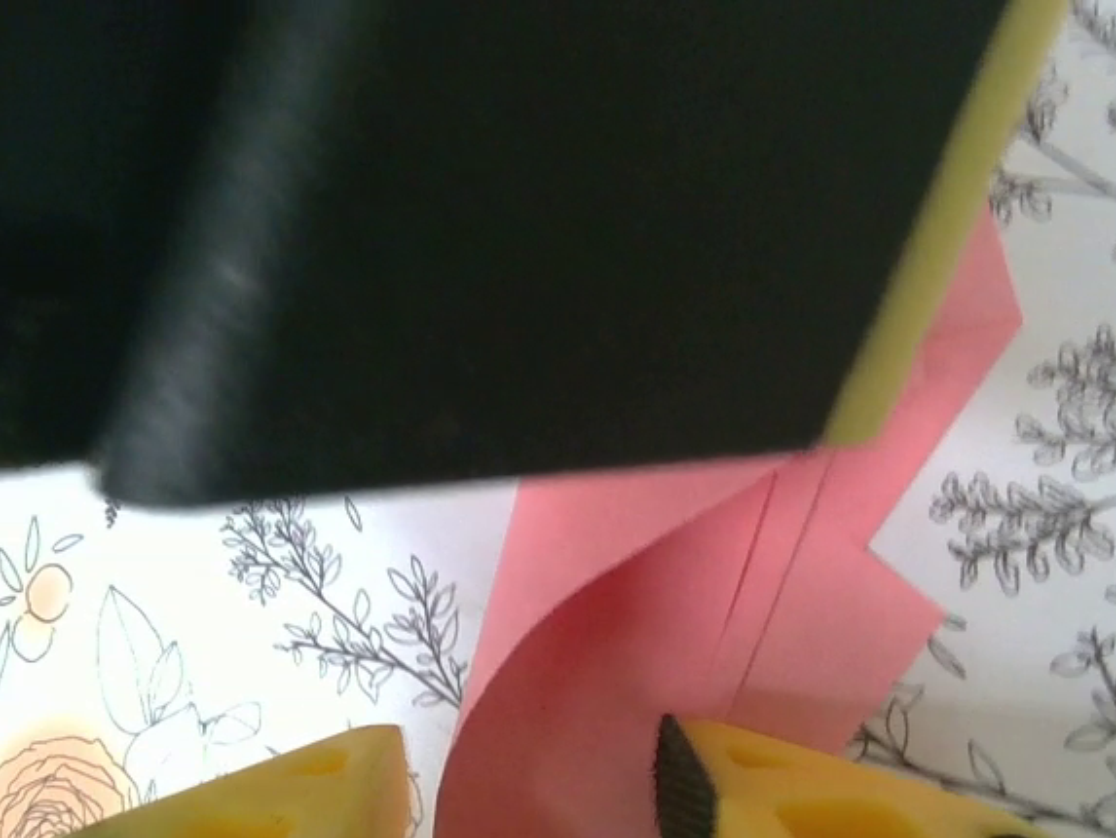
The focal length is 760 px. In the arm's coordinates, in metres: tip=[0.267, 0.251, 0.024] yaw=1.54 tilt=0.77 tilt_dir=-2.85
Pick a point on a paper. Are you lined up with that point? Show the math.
Paper: at (637, 587)
Where the gripper would land if it went straight down: (548, 753)
Offset right in the picture ≈ 0.012 m
Offset up in the picture ≈ 0.021 m
Picture right, in the arm's axes = (cos(yaw), sin(yaw)) = (cos(1.54), sin(1.54)) = (0.031, 1.000)
Picture up, in the arm's axes = (-sin(yaw), cos(yaw)) = (-1.000, 0.031)
Move = offset right · picture right + offset up · picture up = 0.012 · (0.031, 1.000) + 0.021 · (-1.000, 0.031) = (-0.021, 0.013) m
Target = tip + move = (0.267, 0.251) + (-0.021, 0.013) = (0.246, 0.264) m
Distance to move = √((-0.021)² + 0.013²) = 0.025 m
Lined up (within 0.02 m)? 0.025 ≥ 0.02, so no
